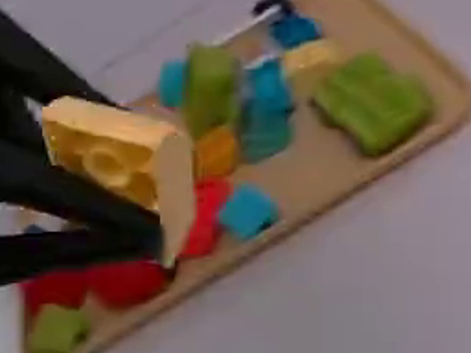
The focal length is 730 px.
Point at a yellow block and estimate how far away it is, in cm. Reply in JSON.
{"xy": [137, 157], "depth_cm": 17.5}
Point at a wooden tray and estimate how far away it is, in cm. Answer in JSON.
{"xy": [321, 170], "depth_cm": 52.4}
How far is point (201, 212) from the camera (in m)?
0.537
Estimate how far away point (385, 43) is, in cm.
59.3
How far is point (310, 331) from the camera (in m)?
0.432
